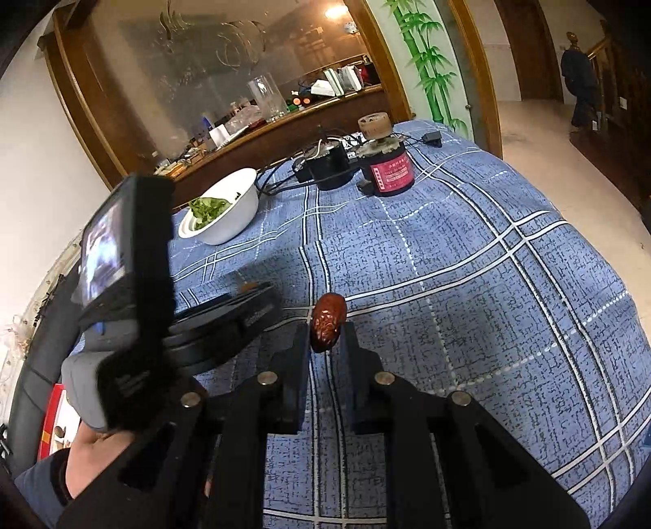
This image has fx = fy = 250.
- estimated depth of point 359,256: 196 mm
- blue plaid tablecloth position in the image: 468,285
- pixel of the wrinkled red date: 328,322
